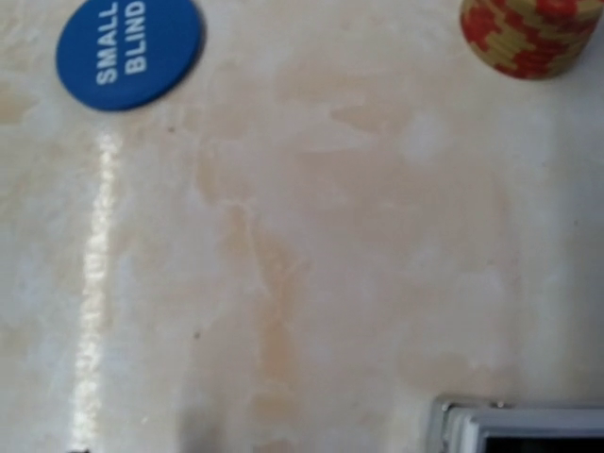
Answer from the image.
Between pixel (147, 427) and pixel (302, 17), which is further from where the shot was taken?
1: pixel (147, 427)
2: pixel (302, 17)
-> 2
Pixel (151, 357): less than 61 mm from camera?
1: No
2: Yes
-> 1
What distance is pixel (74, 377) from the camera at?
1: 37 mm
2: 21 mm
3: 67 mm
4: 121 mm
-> 4
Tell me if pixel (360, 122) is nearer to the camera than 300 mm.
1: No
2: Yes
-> 2
